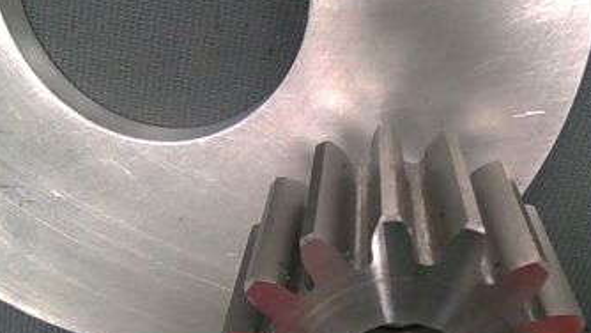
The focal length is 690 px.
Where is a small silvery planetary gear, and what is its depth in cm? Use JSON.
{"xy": [406, 321], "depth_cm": 7.5}
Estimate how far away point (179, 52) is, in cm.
11.4
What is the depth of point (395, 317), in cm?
7.5
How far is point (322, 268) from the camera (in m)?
0.074
